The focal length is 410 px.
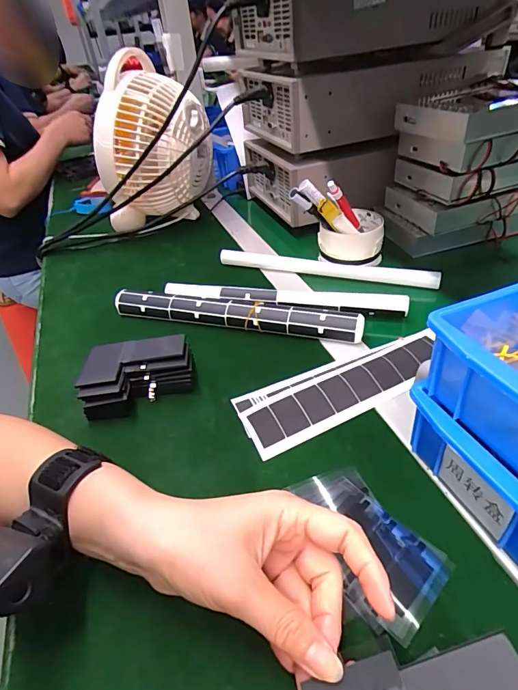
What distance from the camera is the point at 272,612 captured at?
0.620 ft

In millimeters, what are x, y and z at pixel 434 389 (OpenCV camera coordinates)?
(120, 31, 278)

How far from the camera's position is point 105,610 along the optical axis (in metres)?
0.251

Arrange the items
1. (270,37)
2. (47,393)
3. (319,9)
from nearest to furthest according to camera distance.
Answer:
(47,393) < (319,9) < (270,37)

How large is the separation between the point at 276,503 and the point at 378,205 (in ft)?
1.799

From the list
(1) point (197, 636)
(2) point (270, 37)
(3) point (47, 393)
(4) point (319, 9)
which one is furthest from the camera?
(2) point (270, 37)

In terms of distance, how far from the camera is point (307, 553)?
0.226 metres

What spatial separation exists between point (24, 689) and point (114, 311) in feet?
1.225

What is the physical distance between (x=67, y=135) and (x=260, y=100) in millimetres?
685

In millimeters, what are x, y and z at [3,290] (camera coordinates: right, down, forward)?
(-693, -148, 1104)

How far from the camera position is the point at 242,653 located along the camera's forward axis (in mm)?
232

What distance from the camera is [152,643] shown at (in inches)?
9.34

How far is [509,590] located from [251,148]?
2.289ft

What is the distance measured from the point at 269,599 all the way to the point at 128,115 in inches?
24.94

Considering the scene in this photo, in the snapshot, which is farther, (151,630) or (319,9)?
(319,9)

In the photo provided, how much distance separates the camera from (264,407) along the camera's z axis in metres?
0.360

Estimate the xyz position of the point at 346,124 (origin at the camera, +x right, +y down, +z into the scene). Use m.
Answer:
(0.123, -0.309, 0.571)

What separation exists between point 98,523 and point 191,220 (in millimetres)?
601

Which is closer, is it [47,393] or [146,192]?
[47,393]

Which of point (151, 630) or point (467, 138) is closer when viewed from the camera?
point (151, 630)

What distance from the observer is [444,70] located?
22.87 inches

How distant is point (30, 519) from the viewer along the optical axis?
244 millimetres

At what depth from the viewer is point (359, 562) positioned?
0.209 m
